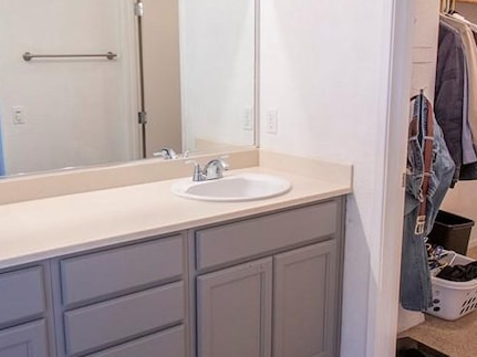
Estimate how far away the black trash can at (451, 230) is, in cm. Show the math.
Endpoints: (432, 228), (470, 238)
Actual size ≈ 22.8 cm
Apparent size = √((470 − 432)² + (238 − 228)²) = 39 px
Focal length ≈ 500 px
Distance = focal length × actual size ÷ apparent size = 500 × 22.8 ÷ 39 = 292.3 cm
